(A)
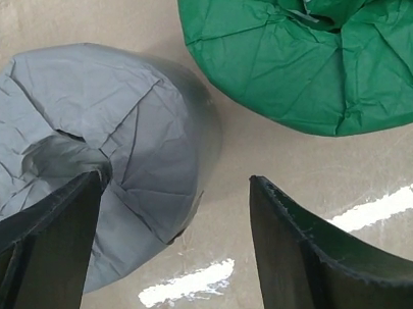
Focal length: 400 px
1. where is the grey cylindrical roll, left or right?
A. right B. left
B.
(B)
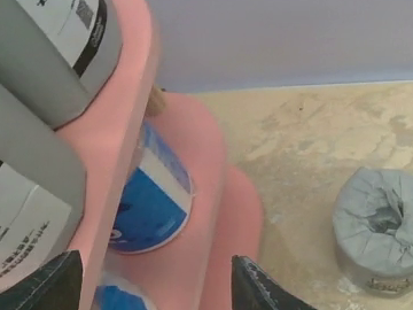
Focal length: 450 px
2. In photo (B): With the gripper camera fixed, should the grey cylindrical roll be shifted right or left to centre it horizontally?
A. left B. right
A.
